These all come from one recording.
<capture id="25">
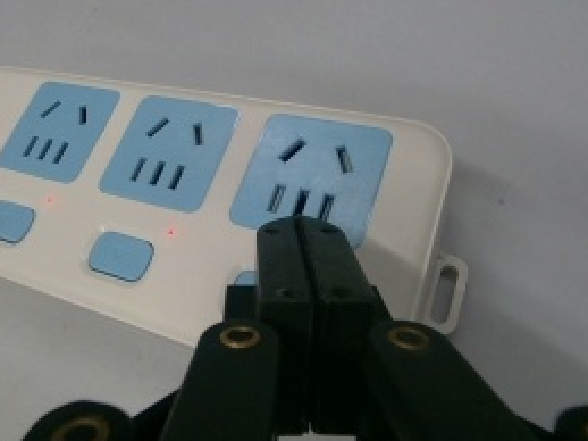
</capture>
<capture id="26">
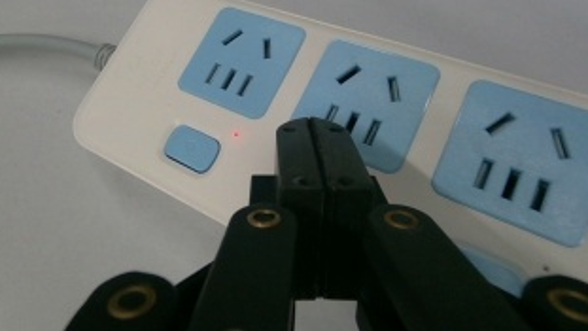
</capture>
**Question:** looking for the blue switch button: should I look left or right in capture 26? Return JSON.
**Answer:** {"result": "left"}

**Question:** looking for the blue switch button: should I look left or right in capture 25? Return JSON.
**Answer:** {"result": "left"}

